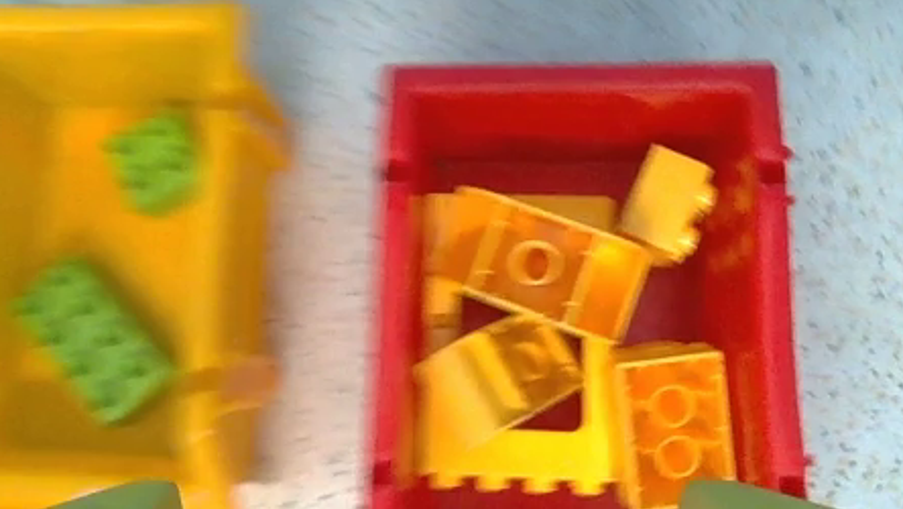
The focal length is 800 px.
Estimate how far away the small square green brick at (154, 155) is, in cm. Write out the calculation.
Real span: about 3.5 cm
Edges: (139, 125), (178, 203)
Span in pixels = sqrt((178 - 139)^2 + (203 - 125)^2) = 87 px
Distance = focal length * real span / span in pixels = 800 * 3.5 / 87 = 32.2 cm
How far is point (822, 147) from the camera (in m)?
0.308
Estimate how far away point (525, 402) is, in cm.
25.8
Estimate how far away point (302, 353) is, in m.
0.314
